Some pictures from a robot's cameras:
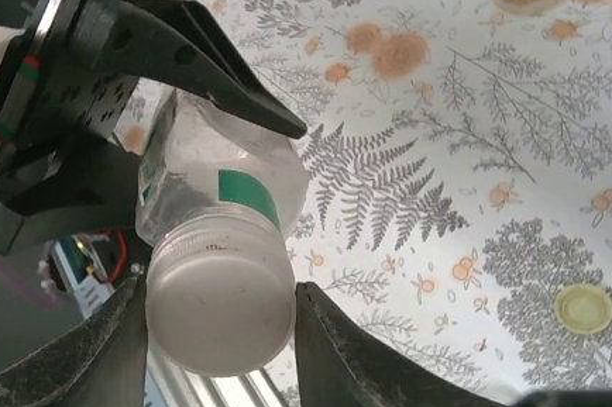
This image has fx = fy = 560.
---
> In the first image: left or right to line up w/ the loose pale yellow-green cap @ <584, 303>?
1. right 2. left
1. right
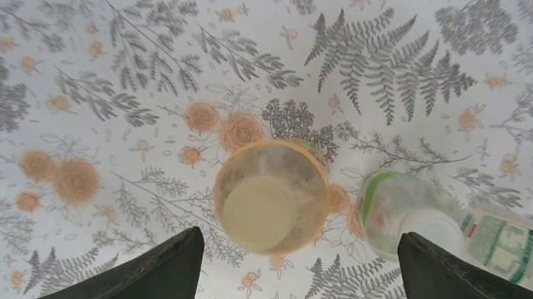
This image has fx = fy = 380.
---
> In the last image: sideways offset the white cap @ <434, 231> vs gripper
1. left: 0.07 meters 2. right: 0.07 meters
2. right: 0.07 meters
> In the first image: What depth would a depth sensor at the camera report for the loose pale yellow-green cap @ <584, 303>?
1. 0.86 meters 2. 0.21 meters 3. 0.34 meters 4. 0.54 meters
3. 0.34 meters
